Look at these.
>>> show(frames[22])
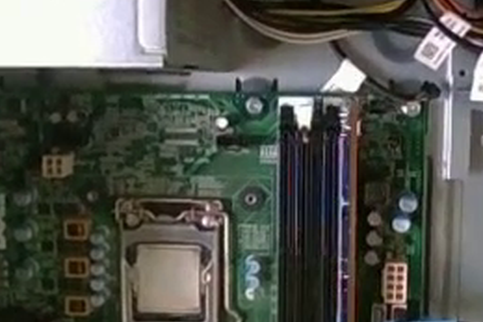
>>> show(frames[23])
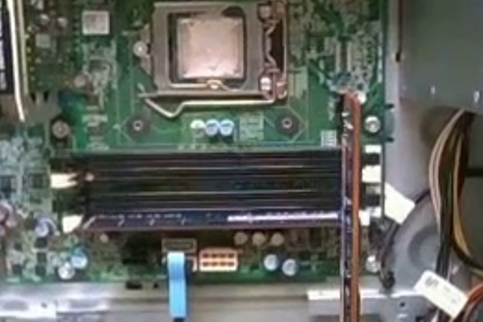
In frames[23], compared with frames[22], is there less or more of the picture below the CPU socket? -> more
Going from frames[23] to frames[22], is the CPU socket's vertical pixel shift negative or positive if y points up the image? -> negative
